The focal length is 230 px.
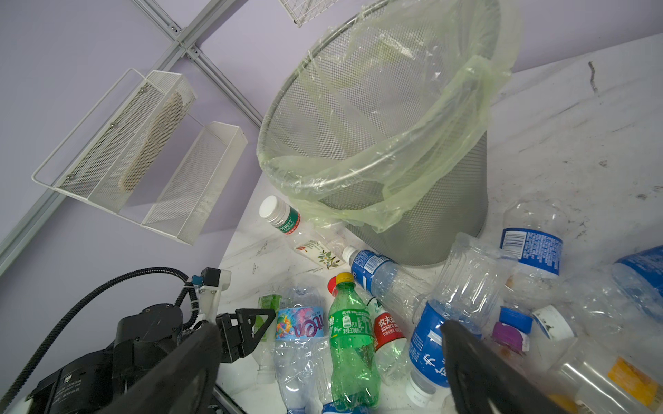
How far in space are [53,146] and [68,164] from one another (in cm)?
4.2

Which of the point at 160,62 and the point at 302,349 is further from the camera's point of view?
the point at 160,62

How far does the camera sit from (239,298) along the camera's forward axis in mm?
604

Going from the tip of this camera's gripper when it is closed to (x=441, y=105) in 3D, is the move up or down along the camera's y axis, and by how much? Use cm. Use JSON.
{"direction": "up", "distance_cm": 11.0}

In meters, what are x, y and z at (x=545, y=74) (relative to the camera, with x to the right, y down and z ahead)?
(0.402, -0.219, 0.429)

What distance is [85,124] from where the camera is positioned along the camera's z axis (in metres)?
0.531

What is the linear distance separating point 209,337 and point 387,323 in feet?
0.992

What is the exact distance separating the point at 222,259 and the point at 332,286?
0.464 m

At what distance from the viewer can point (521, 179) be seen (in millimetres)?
369

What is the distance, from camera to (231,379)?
49.8 cm

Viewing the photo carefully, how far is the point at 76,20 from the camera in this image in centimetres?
52.7

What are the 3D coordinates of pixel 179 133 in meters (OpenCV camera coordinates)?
(-0.431, -0.182, 0.676)

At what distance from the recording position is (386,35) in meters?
0.311

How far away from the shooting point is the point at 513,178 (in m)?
0.376

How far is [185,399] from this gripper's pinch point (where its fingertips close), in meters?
0.051

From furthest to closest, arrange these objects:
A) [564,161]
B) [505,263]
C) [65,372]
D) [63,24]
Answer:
1. [63,24]
2. [564,161]
3. [65,372]
4. [505,263]

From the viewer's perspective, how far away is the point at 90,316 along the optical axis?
538 mm

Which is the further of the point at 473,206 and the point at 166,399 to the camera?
the point at 473,206

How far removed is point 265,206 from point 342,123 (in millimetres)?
184

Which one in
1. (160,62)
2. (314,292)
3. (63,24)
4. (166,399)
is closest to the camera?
(166,399)

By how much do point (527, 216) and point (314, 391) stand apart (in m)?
0.403

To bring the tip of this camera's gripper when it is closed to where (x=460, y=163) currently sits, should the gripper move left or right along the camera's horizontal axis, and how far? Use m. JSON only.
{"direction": "right", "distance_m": 0.131}

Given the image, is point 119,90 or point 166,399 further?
point 119,90

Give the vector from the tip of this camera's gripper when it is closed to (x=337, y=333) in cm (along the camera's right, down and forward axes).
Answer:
(1.5, 11.8, 21.9)

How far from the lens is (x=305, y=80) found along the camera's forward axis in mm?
349

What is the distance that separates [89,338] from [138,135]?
0.454 meters

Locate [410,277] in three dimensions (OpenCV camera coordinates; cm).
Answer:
(12.3, 10.8, 34.8)
